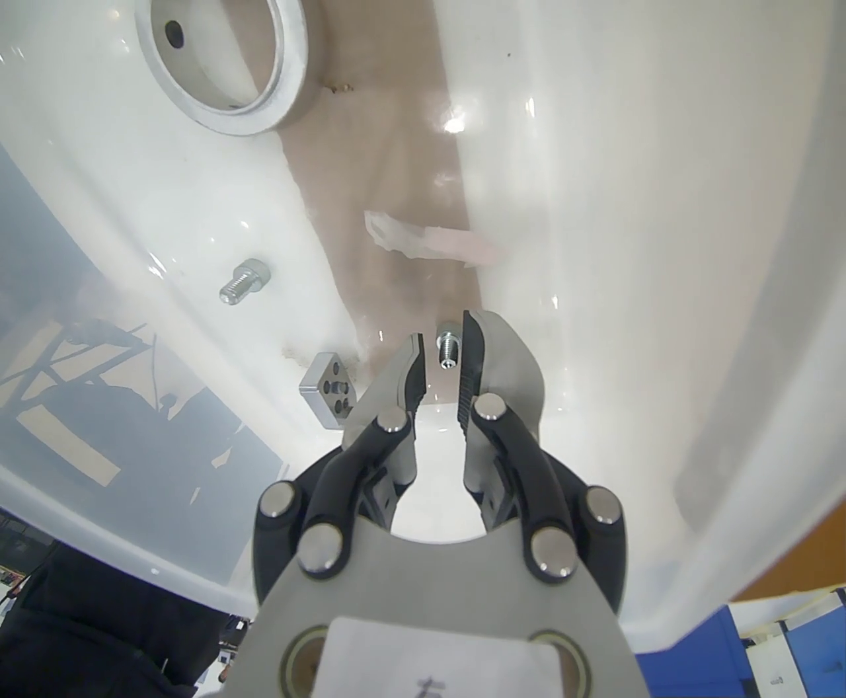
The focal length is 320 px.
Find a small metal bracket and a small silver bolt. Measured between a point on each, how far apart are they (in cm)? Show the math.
Small metal bracket: pixel (327, 388), depth ≈ 15.0 cm
Small silver bolt: pixel (251, 275), depth ≈ 13.1 cm
Gap in the image plane ≈ 5.8 cm
Depth gap = 15.0 - 13.1 = 1.9 cm
Total distance = √(gap in the image plane² + depth gap²) = √(5.8² + 1.9²) = 6.1 cm
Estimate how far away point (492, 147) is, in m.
0.10
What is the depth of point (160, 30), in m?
0.07
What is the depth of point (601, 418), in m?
0.18
